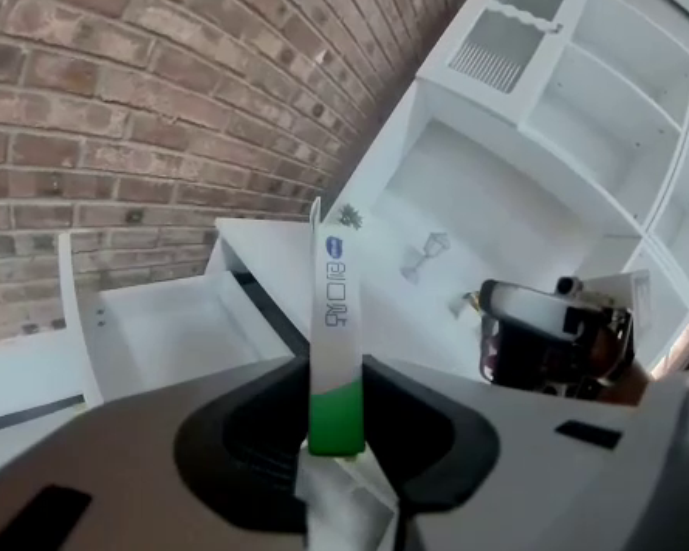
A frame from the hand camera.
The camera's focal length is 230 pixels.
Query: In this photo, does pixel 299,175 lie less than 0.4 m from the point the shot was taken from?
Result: no
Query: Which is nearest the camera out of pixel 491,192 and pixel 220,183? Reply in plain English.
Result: Going with pixel 220,183.
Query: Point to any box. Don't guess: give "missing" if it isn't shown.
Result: 333,313
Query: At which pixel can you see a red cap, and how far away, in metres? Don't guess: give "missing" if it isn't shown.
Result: missing
